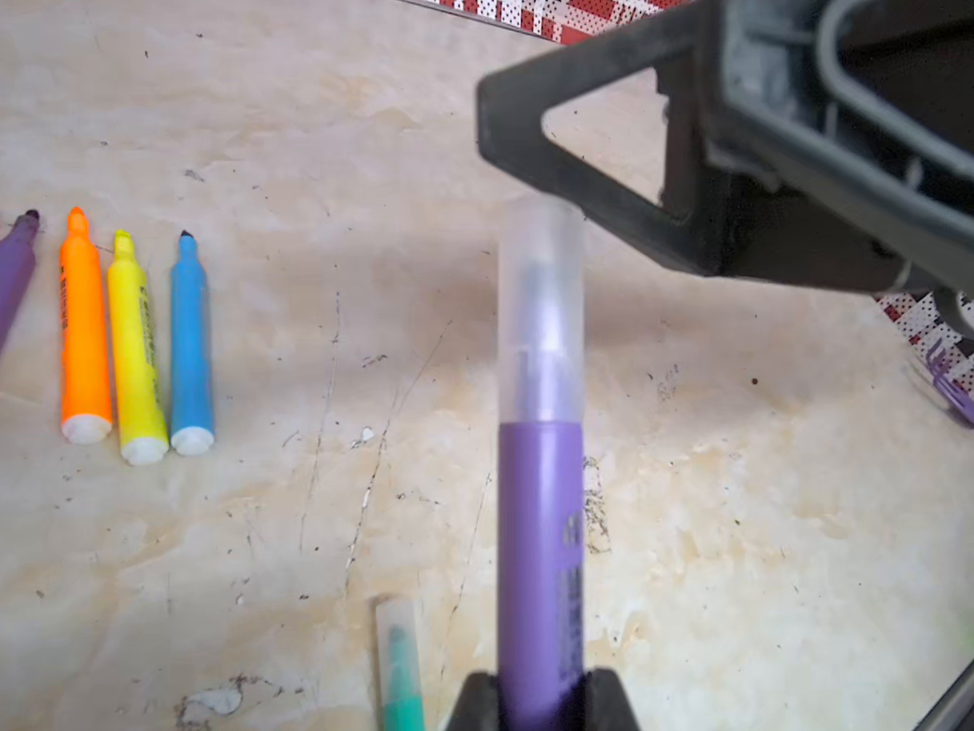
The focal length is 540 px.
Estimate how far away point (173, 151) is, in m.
0.32
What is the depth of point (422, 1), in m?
0.61
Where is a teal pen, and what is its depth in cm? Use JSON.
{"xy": [403, 730], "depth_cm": 20.1}
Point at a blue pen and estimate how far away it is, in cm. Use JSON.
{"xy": [190, 283], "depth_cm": 26.1}
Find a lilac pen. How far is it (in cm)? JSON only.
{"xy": [537, 256], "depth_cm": 9.4}
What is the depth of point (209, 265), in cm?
28.5
